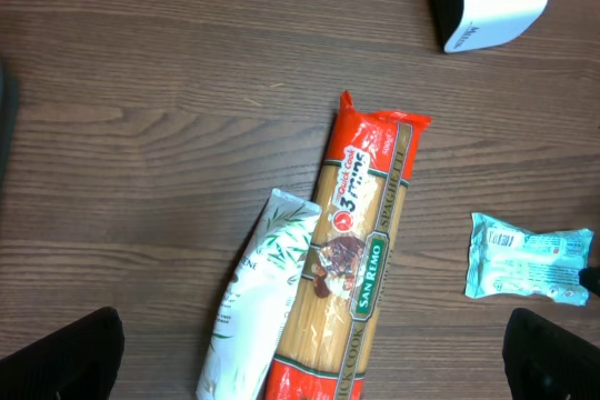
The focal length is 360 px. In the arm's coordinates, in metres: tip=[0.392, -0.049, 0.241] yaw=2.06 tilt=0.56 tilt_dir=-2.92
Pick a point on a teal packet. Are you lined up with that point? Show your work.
Teal packet: at (527, 262)
Spot straight below the gripper: (265, 262)
Gap right in the image ≈ 0.255 m
Gap up in the image ≈ -0.004 m
Image right, in the arm's axes = (cos(yaw), sin(yaw)) = (cos(2.06), sin(2.06)) = (-0.470, 0.883)
Image up, in the arm's axes = (-sin(yaw), cos(yaw)) = (-0.883, -0.470)
Move = gap right × image right + gap up × image up = 0.255 × (-0.470, 0.883) + (-0.004) × (-0.883, -0.470) = (-0.116, 0.227) m
Goal = tip + move = (0.392, -0.049) + (-0.116, 0.227) = (0.276, 0.178) m
Length of the move = √((-0.116)² + 0.227²) = 0.255 m
Lined up (within 0.02 m)? 0.255 ≥ 0.02, so no
